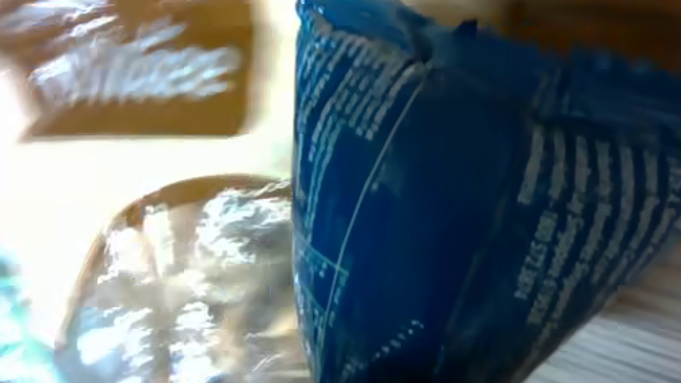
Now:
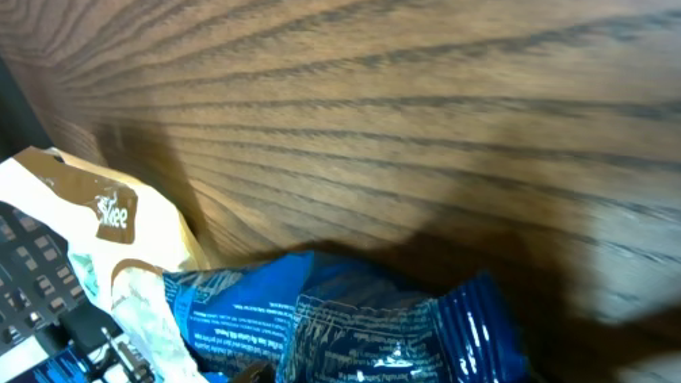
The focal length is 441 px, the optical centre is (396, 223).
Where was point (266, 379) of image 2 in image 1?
on the gripper
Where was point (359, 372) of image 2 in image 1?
moved
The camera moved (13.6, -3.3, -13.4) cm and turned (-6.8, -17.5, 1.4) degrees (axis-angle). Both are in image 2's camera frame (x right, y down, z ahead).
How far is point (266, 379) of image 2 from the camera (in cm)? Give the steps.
In image 1: it moves with the camera, so can't triangulate
Depth by eye: about 8.8 cm
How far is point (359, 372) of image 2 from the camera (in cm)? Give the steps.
In image 1: it moved, so can't triangulate
Depth by eye: about 9.0 cm
